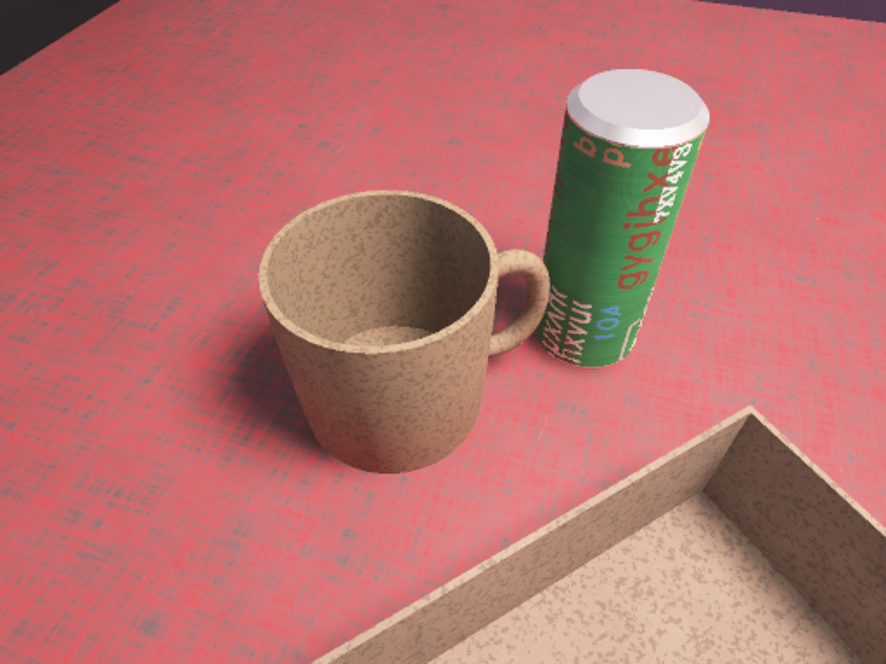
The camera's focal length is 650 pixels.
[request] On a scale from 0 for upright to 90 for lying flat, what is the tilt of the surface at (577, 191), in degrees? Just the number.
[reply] 0
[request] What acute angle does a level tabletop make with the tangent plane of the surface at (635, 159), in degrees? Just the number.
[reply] 90
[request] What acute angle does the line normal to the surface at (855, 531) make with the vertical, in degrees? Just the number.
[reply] 90
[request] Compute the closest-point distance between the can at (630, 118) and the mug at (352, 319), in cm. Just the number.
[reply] 0.5
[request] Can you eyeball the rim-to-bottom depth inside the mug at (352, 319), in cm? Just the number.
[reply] 8.1
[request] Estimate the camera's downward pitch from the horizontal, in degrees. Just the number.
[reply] 48
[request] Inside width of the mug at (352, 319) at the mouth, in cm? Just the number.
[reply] 8.6
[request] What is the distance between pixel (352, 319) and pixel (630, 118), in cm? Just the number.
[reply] 16.2
